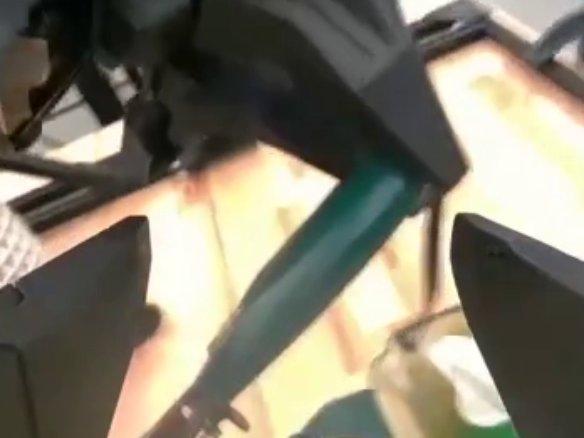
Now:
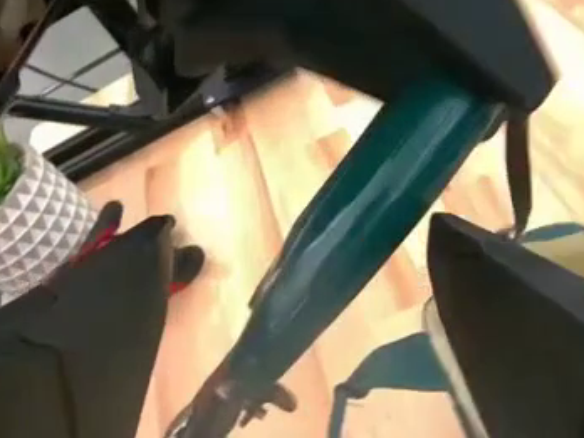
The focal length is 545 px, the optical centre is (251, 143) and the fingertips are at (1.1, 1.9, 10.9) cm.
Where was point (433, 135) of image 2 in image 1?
[376, 205]
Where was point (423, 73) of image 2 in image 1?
[370, 157]
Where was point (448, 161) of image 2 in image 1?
[386, 226]
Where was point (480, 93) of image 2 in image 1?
[413, 175]
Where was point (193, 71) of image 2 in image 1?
[181, 140]
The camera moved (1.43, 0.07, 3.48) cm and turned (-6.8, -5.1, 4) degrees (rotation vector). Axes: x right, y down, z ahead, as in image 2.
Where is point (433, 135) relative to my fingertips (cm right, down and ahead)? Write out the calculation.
Match in image 1: (376, 205)
Lens distortion: small
With the camera's turn undone = (376, 205) rotated by (6.8, 5.1, -4) degrees = (429, 130)
Disparity in y = 130 - 135 = -5 px, too small to triangulate
Depth by eye ≈ 10.9 cm
Right of the camera = (x - centre x) × depth / focal length = (433 - 251) × 10.9 / 545 = 3.6 cm
Down from the camera = (y - centre y) × depth / focal length = (135 - 143) × 10.9 / 545 = -0.2 cm
From the fingertips = (right, down, depth) - fingertips = (3.6, -0.2, 10.9) - (1.1, 1.9, 10.9) = (2.5, -2.1, 0.0) cm
Between the fingers? no
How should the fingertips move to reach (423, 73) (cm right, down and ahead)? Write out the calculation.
Match in image 1: (370, 157)
Lens distortion: small
With the camera's turn undone = (370, 157) rotated by (6.8, 5.1, -4) degrees = (421, 81)
Disparity in y = 81 - 73 = 8 px, too small to triangulate
Depth by eye ≈ 11.3 cm
Right of the camera = (x - centre x) × depth / focal length = (423 - 251) × 11.3 / 545 = 3.6 cm
Down from the camera = (y - centre y) × depth / focal length = (73 - 143) × 11.3 / 545 = -1.5 cm
From the fingertips = (right, down, depth) - fingertips = (3.6, -1.5, 11.3) - (1.1, 1.9, 10.9) = (2.5, -3.4, 0.4) cm
Between the fingers? no
